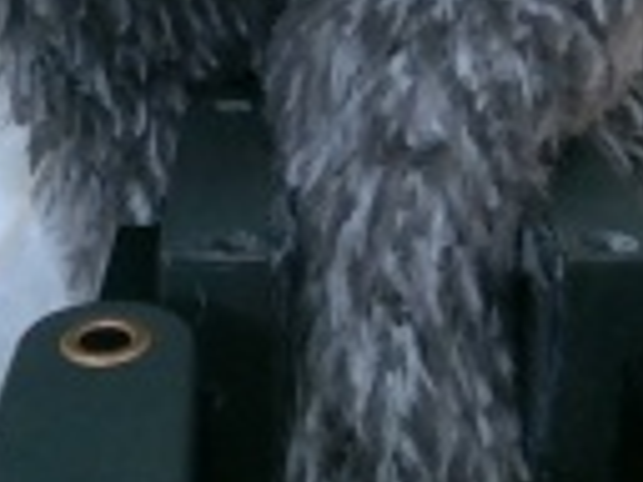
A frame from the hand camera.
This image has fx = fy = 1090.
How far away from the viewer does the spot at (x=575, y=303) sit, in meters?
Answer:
0.078 m
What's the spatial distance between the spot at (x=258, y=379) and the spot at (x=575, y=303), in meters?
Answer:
0.023 m
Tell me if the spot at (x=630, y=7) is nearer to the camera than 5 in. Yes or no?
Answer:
yes
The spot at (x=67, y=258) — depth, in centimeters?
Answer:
10.7 cm
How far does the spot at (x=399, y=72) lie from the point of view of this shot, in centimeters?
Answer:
8.3 cm
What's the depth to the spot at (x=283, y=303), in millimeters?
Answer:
80 mm
